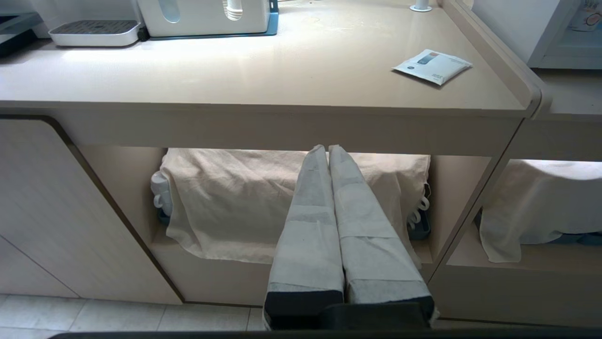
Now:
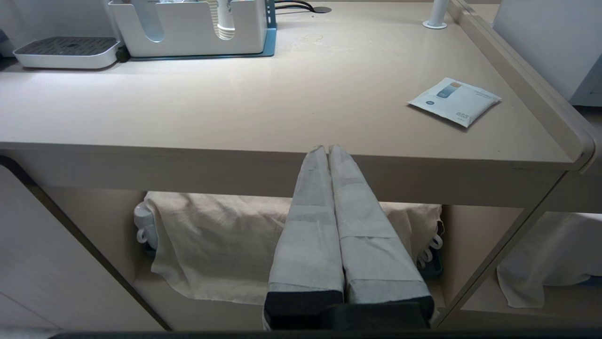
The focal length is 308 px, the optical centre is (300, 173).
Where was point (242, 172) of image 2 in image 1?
[252, 124]
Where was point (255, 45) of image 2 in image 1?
[260, 26]
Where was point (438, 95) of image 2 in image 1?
[418, 62]
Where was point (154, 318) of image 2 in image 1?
[166, 281]
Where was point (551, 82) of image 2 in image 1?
[514, 50]
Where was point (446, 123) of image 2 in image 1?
[423, 83]
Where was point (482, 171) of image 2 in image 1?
[452, 119]
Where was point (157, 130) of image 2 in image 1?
[180, 91]
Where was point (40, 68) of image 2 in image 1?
[71, 47]
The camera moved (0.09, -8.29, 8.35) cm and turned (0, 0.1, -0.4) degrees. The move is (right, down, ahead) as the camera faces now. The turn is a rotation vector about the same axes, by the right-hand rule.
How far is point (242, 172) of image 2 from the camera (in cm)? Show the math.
Same point in image 1: (252, 124)
Lens distortion: small
Without the rotation = (252, 124) rotated by (0, -0.1, 0.4) degrees = (252, 124)
Parallax in y = 124 - 172 = -48 px
Pixels from centre = 124 - 173 = -49 px
Depth = (focal length × move down - pixels from centre × move ahead) / parallax = (308 × (-8.29) - (-49) × 8.35) / (-48) = (-2553.32 - (-409.15)) / (-48) = -2144.17 / (-48) = 44.7 cm
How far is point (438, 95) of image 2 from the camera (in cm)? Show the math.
Same point in image 1: (418, 62)
Lens distortion: small
Without the rotation = (418, 62) rotated by (0, -0.1, 0.4) degrees = (418, 63)
Parallax in y = 63 - 95 = -32 px
Pixels from centre = 63 - 173 = -110 px
Depth = (focal length × move down - pixels from centre × move ahead) / parallax = (308 × (-8.29) - (-110) × 8.35) / (-32) = (-2553.32 - (-918.5)) / (-32) = -1634.82 / (-32) = 51.1 cm
